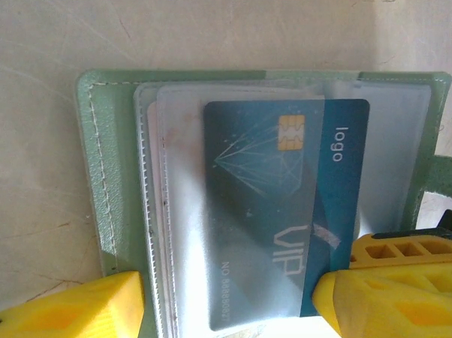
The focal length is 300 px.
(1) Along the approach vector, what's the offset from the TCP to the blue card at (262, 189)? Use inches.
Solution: 0.5 inches
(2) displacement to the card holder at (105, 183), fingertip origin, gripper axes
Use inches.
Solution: Left by 1.4 inches; up by 1.4 inches; forward by 0.1 inches
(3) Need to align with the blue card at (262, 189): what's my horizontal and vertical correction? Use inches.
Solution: Right by 0.3 inches; up by 1.1 inches
